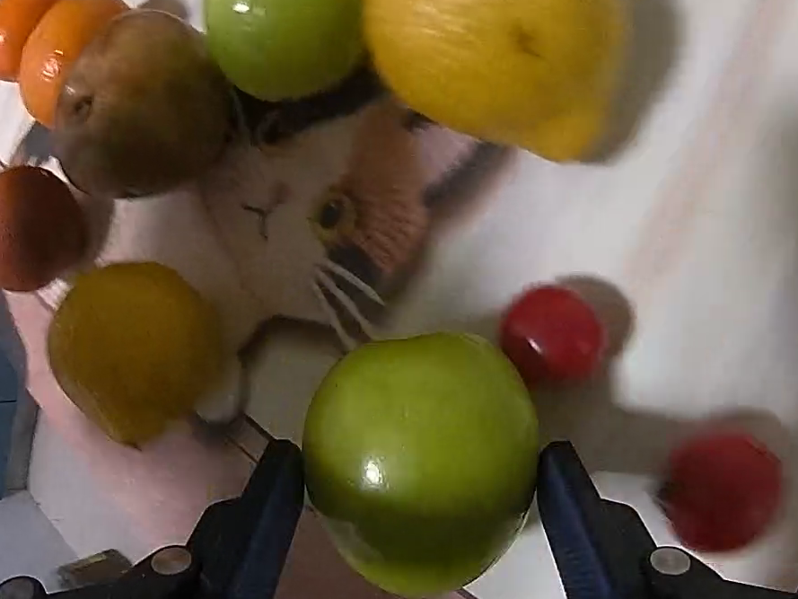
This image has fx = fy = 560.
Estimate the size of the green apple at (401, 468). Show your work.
True size ≈ 4.8 cm
Endpoints: (306, 482), (539, 449)
Apparent size = √((539 − 306)² + (482 − 449)²) = 235 px
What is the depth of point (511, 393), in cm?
11.0
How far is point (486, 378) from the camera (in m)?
0.108
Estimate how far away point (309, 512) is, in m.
0.169
